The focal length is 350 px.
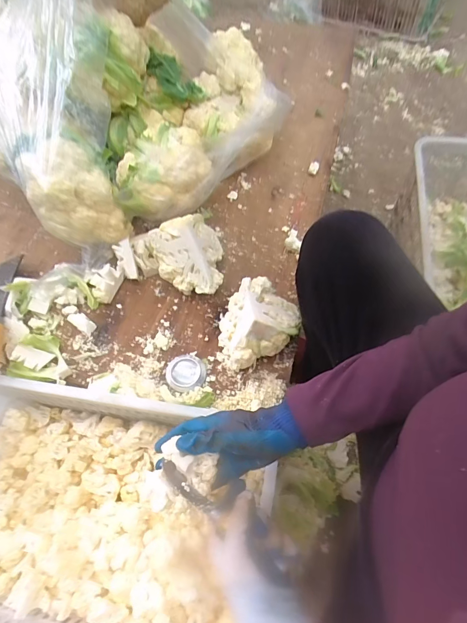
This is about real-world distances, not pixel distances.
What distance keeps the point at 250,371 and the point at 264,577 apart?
296 mm

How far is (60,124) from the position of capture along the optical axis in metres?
0.573

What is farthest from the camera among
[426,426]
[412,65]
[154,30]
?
[412,65]

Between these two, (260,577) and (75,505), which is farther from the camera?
(75,505)

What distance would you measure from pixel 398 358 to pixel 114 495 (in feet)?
1.669

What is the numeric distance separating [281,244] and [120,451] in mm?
489

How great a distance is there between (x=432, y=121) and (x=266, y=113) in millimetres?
854

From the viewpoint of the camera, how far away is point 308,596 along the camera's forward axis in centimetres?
57.8

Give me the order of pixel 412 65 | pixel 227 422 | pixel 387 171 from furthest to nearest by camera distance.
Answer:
pixel 412 65, pixel 387 171, pixel 227 422

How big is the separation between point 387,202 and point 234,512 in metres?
1.020

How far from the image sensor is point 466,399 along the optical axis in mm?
244

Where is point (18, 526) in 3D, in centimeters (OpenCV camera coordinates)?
(-38.4, 38.7, 60.0)

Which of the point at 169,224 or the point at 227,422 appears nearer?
the point at 227,422

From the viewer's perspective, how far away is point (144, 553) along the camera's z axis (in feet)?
1.644

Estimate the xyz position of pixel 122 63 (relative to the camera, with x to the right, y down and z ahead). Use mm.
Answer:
(-185, -412, 667)

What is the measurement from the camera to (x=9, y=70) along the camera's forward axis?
628 mm

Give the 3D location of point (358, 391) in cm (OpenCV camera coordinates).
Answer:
(13.6, 8.9, 36.2)

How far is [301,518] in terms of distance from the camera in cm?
65.1

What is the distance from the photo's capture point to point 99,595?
499 mm

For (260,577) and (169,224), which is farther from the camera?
(169,224)

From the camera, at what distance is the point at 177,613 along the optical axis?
1.577ft

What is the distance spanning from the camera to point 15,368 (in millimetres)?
561

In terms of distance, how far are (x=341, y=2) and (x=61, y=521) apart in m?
1.856
